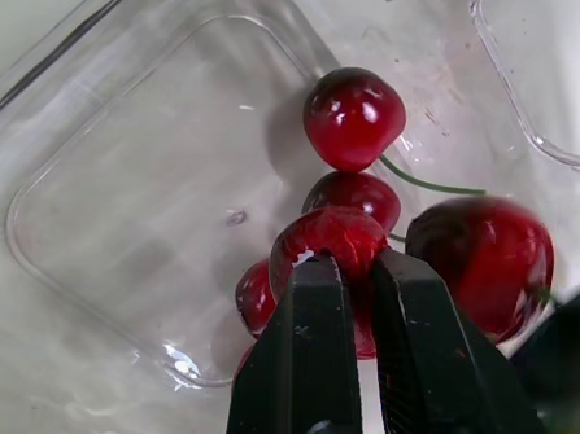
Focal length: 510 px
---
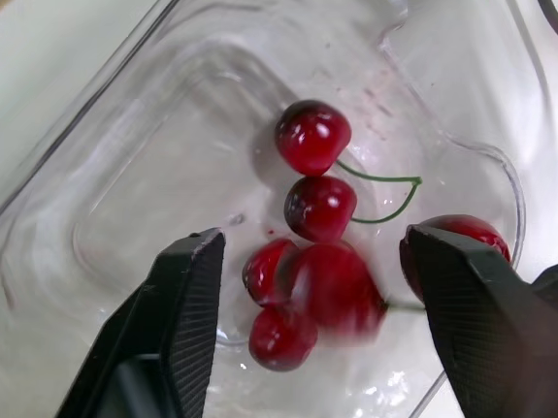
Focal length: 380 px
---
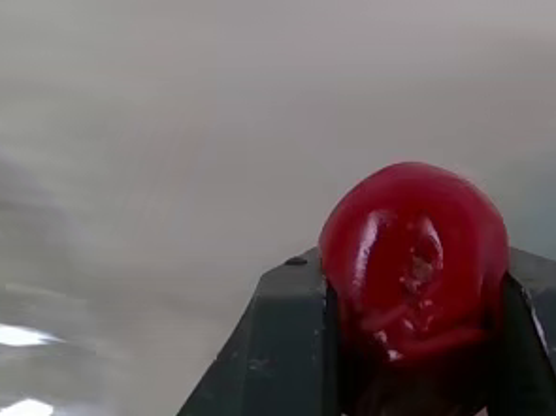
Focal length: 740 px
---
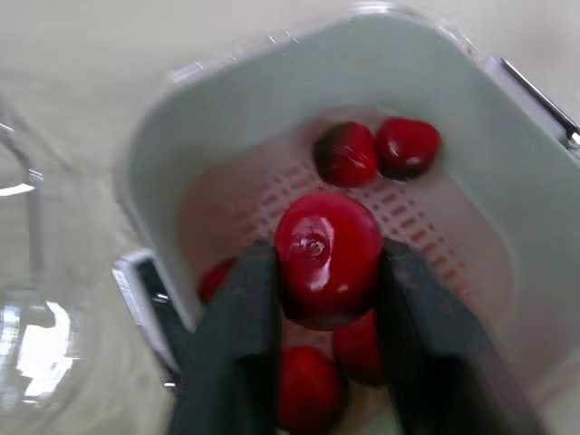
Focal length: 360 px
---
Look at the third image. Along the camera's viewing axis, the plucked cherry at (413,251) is 3.1 inches out.
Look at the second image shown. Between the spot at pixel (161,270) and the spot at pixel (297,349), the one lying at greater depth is the spot at pixel (297,349).
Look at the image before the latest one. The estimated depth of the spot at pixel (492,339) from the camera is 3.0 inches.
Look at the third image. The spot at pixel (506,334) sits 3.0 inches from the camera.
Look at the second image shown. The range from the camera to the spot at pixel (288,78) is 6.6 inches.
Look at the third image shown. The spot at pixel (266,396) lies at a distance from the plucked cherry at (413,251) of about 1.0 inches.
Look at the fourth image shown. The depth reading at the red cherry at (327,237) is 3.2 inches.
